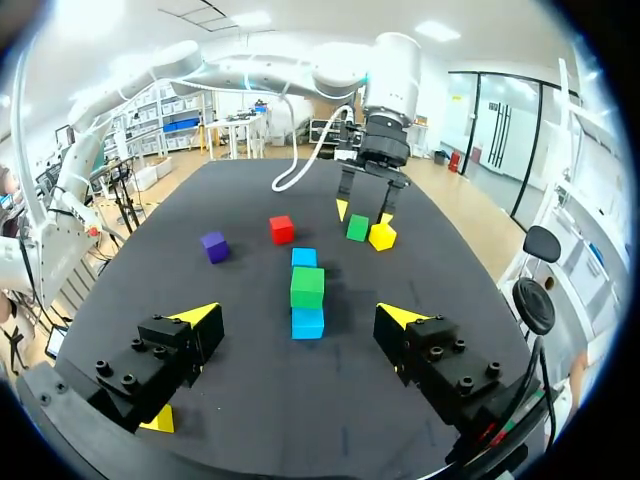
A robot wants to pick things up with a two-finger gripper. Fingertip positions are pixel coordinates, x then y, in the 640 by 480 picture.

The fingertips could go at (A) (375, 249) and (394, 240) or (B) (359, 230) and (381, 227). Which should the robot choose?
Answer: A

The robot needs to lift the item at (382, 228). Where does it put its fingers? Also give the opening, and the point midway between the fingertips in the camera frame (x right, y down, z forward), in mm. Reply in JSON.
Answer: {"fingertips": [[364, 243], [398, 241]], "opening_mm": 62, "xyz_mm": [121, 16, 324]}

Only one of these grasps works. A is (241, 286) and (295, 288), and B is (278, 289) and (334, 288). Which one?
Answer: B

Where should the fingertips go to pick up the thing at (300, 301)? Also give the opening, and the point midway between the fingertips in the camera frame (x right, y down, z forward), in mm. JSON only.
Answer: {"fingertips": [[280, 305], [332, 305]], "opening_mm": 52, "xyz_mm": [0, 73, 202]}

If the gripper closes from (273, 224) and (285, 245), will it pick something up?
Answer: Yes

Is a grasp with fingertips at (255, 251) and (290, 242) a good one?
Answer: No

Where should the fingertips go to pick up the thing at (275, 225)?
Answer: [[264, 237], [296, 230]]

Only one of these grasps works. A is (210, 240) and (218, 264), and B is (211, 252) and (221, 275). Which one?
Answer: A

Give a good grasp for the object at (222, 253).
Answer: [[200, 258], [231, 244]]

